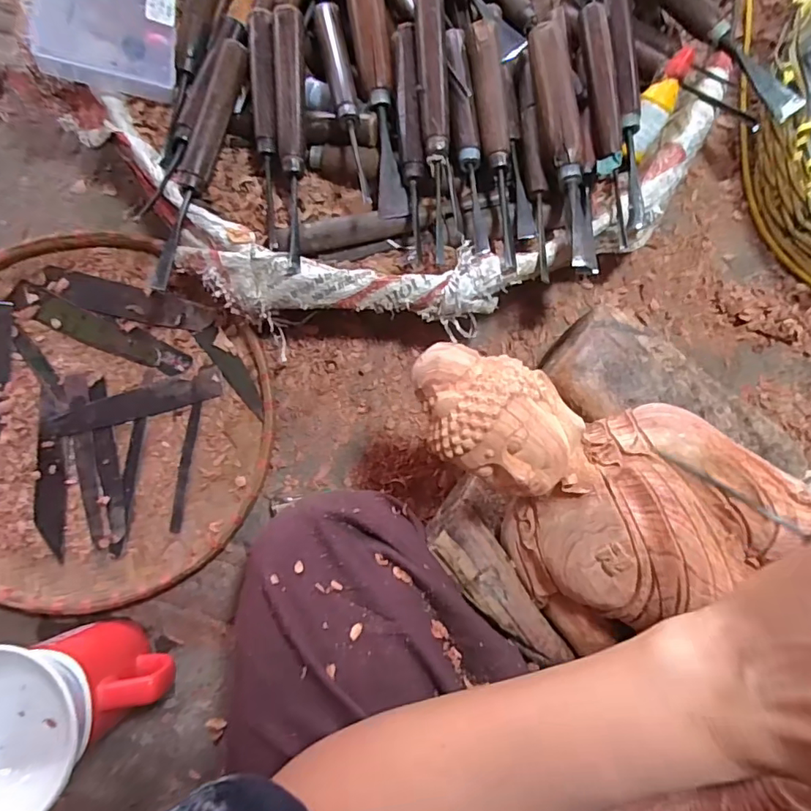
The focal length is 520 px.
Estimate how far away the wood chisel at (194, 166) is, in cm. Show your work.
Opposite edges: (239, 42), (154, 292)
True size: about 19.1 cm
Apparent size = sqrt((239 - 154)^2 + (292 - 42)^2) = 264 px
Distance = focal length * true size / apparent size = 520 * 19.1 / 264 = 37.6 cm
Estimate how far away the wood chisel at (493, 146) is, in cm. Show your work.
Opposite edges: (478, 20), (515, 270)
True size: about 17.9 cm
Apparent size = sqrt((515 - 478)^2 + (270 - 20)^2) = 253 px
Distance = focal length * true size / apparent size = 520 * 17.9 / 253 = 36.8 cm
